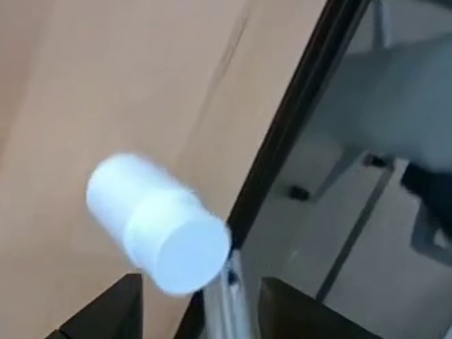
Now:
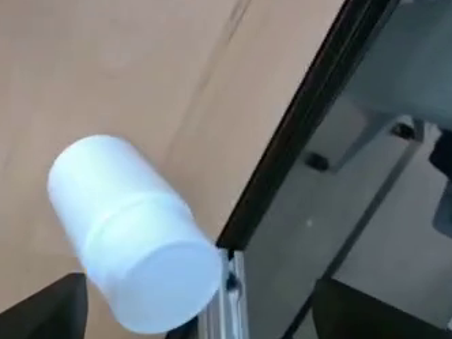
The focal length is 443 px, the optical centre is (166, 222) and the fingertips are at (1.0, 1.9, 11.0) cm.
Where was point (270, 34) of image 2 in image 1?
[251, 76]
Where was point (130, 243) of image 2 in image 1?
[160, 224]
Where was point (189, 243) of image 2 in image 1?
[201, 220]
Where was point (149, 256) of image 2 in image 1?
[174, 232]
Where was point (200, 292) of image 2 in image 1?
[212, 263]
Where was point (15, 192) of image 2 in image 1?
[61, 202]
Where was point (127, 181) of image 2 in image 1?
[152, 183]
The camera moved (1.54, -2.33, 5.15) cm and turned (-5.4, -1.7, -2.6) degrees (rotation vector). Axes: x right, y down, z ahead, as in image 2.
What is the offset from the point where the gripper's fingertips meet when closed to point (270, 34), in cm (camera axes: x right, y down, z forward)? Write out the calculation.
Same point in image 1: (251, 76)
Lens distortion: small
With the camera's turn undone = (251, 76) rotated by (5.4, 1.7, 2.6) degrees = (276, 32)
Disparity in x = 276 − 270 = 6 px, too small to triangulate
Depth ≈ 20.0 cm
Right of the camera = (x − centre x) × depth ÷ focal length = (270 − 166) × 20.0 ÷ 443 = 4.7 cm
Down from the camera = (y − centre y) × depth ÷ focal length = (34 − 222) × 20.0 ÷ 443 = -8.5 cm
Offset = (right, down, depth) − fingertips = (4.7, -8.5, 20.0) − (1.0, 1.9, 11.0) = (3.7, -10.4, 9.0) cm
Is that point where the fingertips would close? no
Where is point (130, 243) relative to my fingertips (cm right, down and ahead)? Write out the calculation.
Same point in image 1: (160, 224)
Lens distortion: small
With the camera's turn undone = (160, 224) rotated by (5.4, 1.7, 2.6) degrees = (174, 182)
Disparity in y = 182 − 243 = -61 px
Pixels from centre = 182 − 222 = -40 px
Depth = (focal length × move down − pixels from centre × move ahead) ÷ disparity = (443 × (-2.33) − (-40) × 5.15) ÷ (-61) = (-1032.19 − (-206)) ÷ (-61) = -826.19 ÷ (-61) = 13.5 cm
Right of the camera = (x − centre x) × depth ÷ focal length = (130 − 166) × 13.5 ÷ 443 = -1.1 cm
Down from the camera = (y − centre y) × depth ÷ focal length = (243 − 222) × 13.5 ÷ 443 = 0.6 cm
Offset = (right, down, depth) − fingertips = (-1.1, 0.6, 13.5) − (1.0, 1.9, 11.0) = (-2.1, -1.3, 2.5) cm
Is that point where the fingertips would close? no
